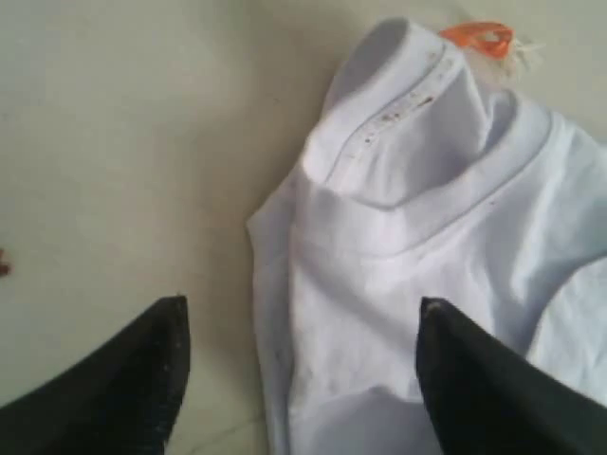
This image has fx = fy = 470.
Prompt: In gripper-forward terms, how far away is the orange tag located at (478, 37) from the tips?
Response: 123 millimeters

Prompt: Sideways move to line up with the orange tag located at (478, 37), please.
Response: 77 millimeters right

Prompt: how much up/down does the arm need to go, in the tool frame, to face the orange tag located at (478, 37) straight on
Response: 69 millimeters up

